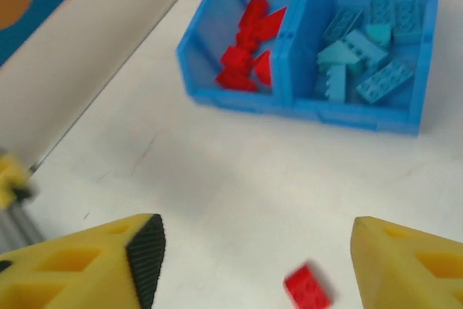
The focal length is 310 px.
<question>Robot, how far forward along the gripper's axis is the blue lego seen at (348, 19) from your fingertips?
A) 0.278 m B) 0.413 m</question>
<answer>B</answer>
<question>To center the gripper on the red lego seen at (302, 285), go left or right?
A) right B) left</question>
<answer>A</answer>
<question>Estimate the left/right move needed to align the gripper with the blue brick seen at (396, 73).
A) left 0.178 m B) right 0.178 m</question>
<answer>B</answer>
<question>Question for the scene: gripper goes 0.08 m ahead in its facing direction — is the red lego seen at (302, 285) still beyond it?
A) Yes B) No</question>
<answer>A</answer>
<question>For the next grasp on the blue lego seen at (348, 19), shift left or shift right?
A) left B) right</question>
<answer>B</answer>
<question>Depth of the blue brick seen at (396, 73) from the viewer?
A) 0.593 m B) 0.396 m</question>
<answer>B</answer>
